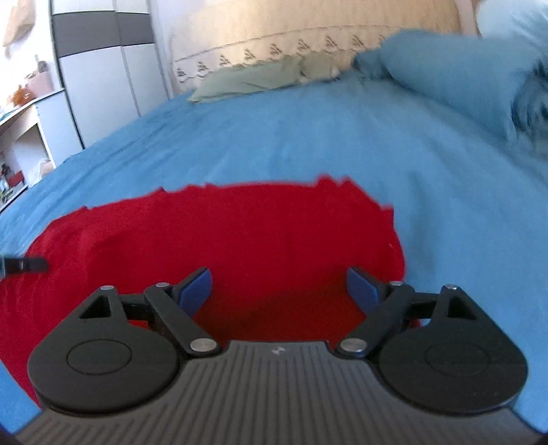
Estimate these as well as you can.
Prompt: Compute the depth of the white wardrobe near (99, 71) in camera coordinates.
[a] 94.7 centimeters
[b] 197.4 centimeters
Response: a

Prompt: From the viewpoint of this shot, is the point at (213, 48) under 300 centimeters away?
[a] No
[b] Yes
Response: b

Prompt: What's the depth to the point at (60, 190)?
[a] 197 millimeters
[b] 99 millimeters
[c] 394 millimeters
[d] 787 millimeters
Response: c

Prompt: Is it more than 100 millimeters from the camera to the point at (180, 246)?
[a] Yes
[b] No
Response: a

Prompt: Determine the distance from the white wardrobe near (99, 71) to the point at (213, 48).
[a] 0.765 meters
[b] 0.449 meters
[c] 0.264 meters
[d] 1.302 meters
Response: a

